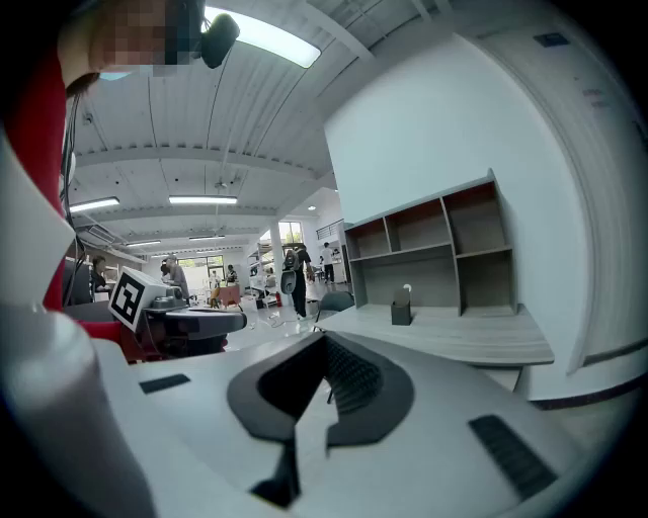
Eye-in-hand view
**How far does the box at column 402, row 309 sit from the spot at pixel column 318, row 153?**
2558 millimeters

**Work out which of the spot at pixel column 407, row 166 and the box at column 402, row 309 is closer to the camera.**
the box at column 402, row 309

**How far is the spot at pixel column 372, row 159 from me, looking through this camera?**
918 millimeters

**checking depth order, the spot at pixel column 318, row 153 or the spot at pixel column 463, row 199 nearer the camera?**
the spot at pixel column 463, row 199

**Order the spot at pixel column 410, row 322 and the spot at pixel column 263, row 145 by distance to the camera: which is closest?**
the spot at pixel column 410, row 322

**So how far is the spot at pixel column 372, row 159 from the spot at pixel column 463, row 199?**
629 millimeters

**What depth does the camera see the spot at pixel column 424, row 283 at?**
764 millimeters

